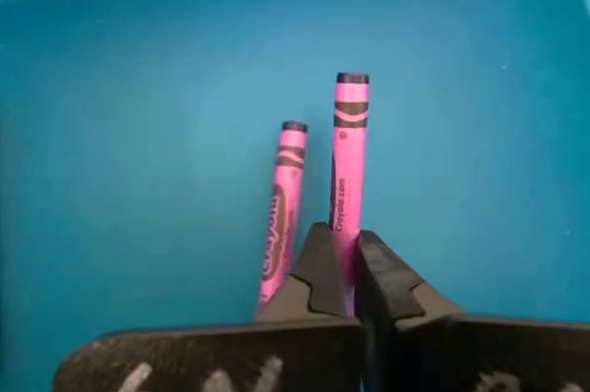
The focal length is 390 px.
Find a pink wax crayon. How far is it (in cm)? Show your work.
Pixel: (343, 163)
Endpoints: (345, 279), (352, 74)
Span in pixels = √((352 - 345)² + (279 - 74)²) = 205 px
Real span ≈ 5.3 cm
Depth = focal length · real span / span in pixels = 390 · 5.3 / 205 = 10.1 cm
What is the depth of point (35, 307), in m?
0.12
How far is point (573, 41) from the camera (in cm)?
15.9
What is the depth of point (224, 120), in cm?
14.2
